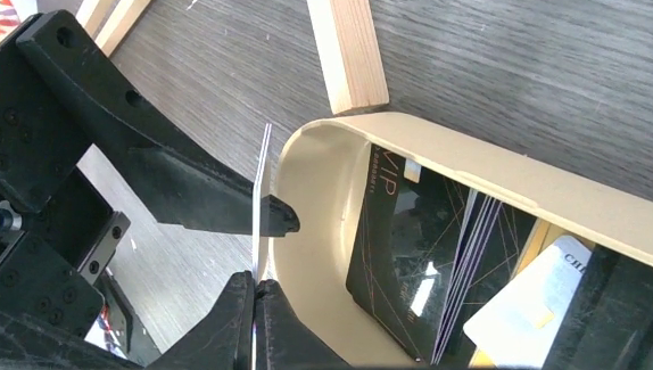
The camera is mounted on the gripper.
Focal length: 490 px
I want to know how far the spot at pixel (0, 112) is from the camera. 6.2 inches.
Distance of the spot at pixel (616, 195) from the lens? 5.6 inches.
distance from camera to the spot at pixel (23, 172)? 6.4 inches.
What's farther from the viewpoint: the spot at pixel (499, 183) or the spot at pixel (41, 271)? The spot at pixel (41, 271).
Distance of the spot at pixel (31, 153) from camera < 10 inches? Yes.
How far are the spot at pixel (23, 172) and the spot at pixel (499, 183) from each other? 6.1 inches.
From the viewpoint of this shot, is the spot at pixel (451, 159) under 2.9 inches away? No.
